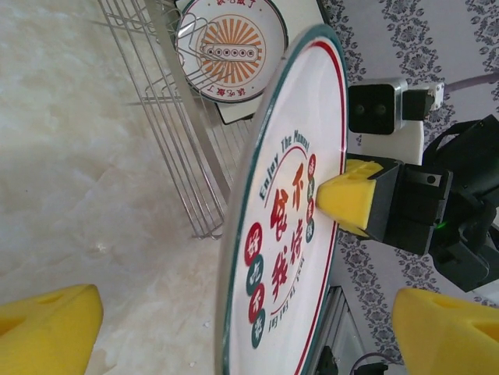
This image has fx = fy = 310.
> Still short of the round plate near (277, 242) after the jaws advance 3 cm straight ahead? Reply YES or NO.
YES
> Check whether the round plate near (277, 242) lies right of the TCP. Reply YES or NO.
YES
